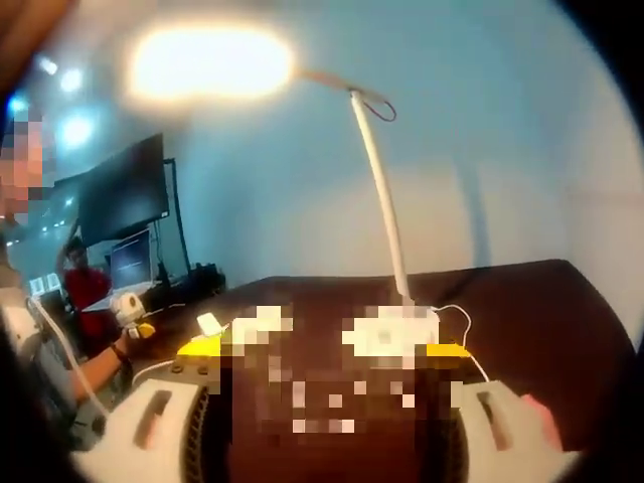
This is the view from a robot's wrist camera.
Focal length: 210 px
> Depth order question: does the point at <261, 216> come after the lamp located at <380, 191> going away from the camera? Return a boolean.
true
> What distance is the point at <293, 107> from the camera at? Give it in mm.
741
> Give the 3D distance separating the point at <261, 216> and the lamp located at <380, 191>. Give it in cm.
83.7
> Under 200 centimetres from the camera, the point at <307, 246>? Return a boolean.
true
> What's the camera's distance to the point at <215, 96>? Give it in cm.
121.5
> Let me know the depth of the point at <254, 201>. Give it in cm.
104.6
